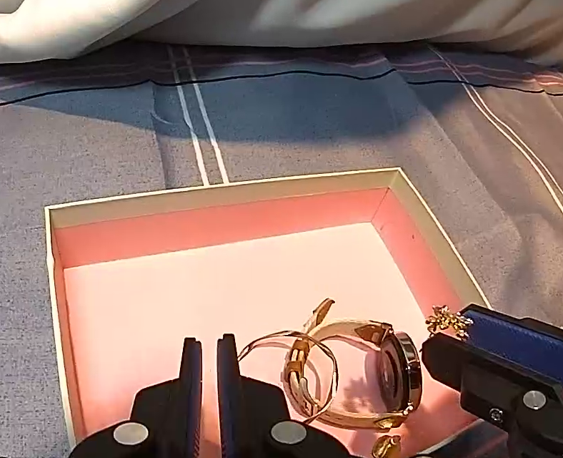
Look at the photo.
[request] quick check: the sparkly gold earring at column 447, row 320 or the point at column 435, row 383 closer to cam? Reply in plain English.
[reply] Measured from the camera, the closer of the sparkly gold earring at column 447, row 320 and the point at column 435, row 383 is the sparkly gold earring at column 447, row 320.
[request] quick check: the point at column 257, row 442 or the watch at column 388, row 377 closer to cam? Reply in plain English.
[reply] Measured from the camera, the closer of the point at column 257, row 442 and the watch at column 388, row 377 is the point at column 257, row 442.
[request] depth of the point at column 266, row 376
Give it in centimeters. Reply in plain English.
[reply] The range from the camera to the point at column 266, row 376 is 20.4 centimeters.
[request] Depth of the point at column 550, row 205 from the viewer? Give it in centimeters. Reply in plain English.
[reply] Along the camera's viewing axis, the point at column 550, row 205 is 33.5 centimeters out.
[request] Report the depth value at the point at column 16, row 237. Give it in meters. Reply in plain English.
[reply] From where the picture was taken, the point at column 16, row 237 is about 0.213 meters away.
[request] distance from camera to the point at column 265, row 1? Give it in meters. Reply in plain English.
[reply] The camera sees the point at column 265, row 1 at a depth of 0.286 meters.
